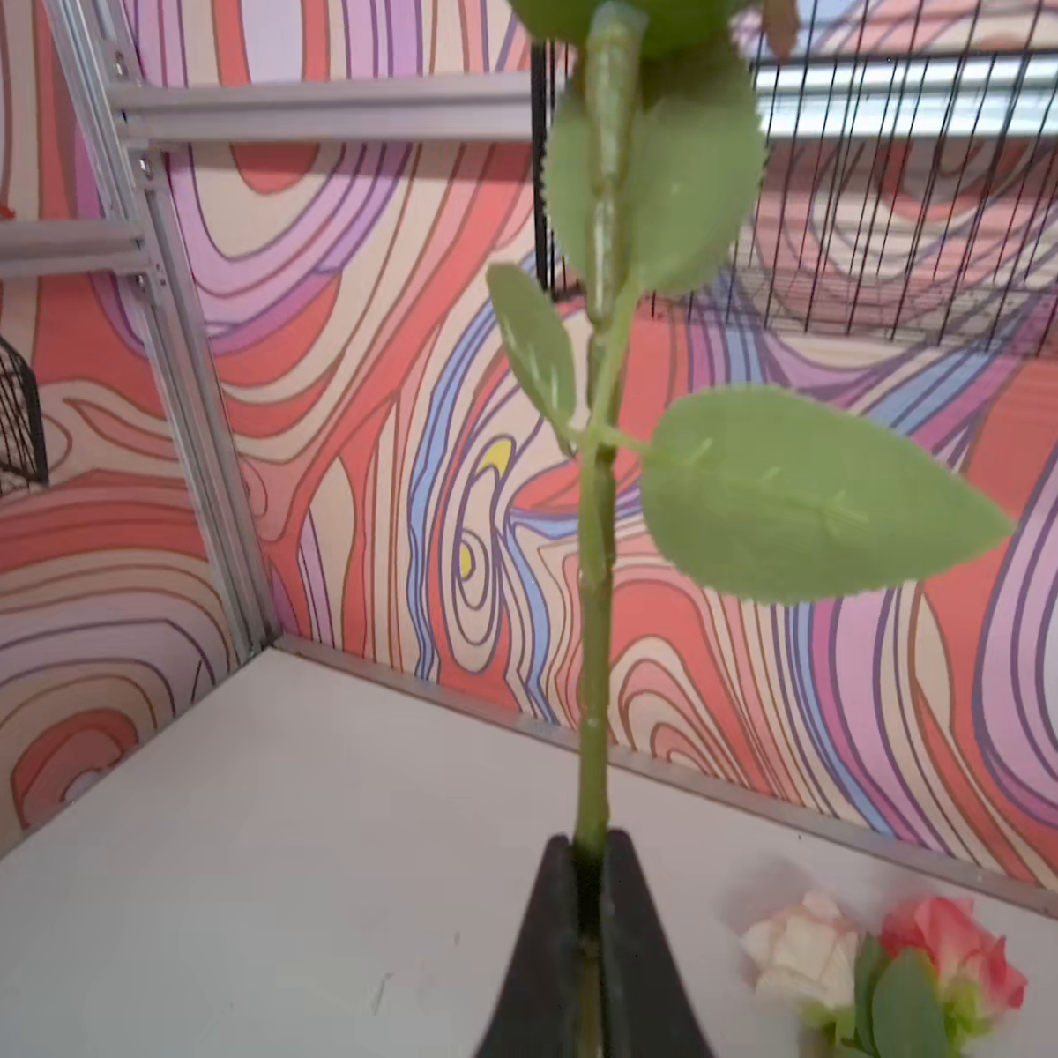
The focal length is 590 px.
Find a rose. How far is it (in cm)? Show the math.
Pixel: (800, 945)
Edge pixels: (743, 943), (855, 954)
Apparent size = sqrt((855 - 743)^2 + (954 - 943)^2) = 113 px
Actual size: about 6.4 cm
Distance = focal length * actual size / apparent size = 590 * 6.4 / 113 = 33.4 cm
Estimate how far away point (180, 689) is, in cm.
61.5
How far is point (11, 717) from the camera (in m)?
0.480
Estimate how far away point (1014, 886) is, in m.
0.440
